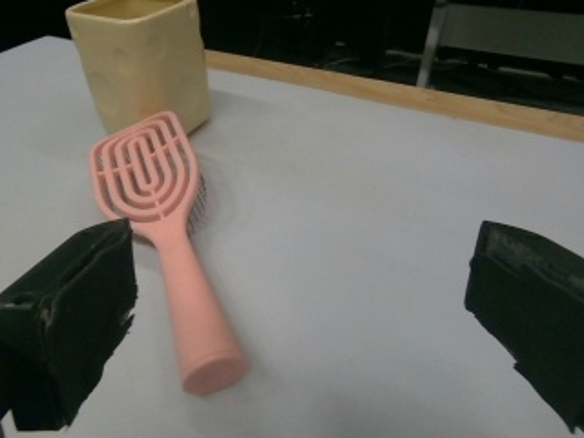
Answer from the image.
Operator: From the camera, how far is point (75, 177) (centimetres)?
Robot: ~31.4 cm.
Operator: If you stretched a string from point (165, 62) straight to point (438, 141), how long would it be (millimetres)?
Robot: ~238 mm.
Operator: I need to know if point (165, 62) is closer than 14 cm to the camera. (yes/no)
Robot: No.
